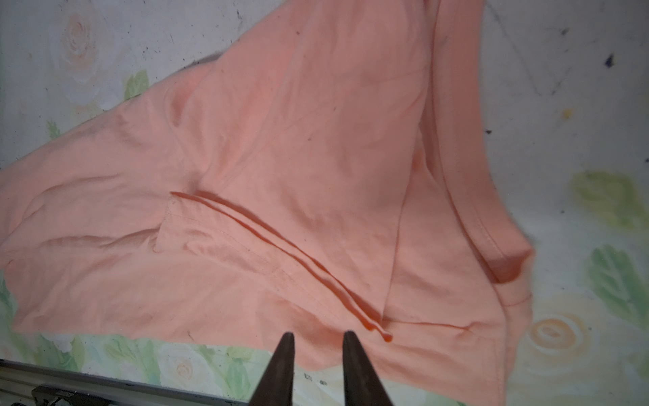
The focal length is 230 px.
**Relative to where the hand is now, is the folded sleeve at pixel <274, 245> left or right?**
Left.

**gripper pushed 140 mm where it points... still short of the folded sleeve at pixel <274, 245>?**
No.

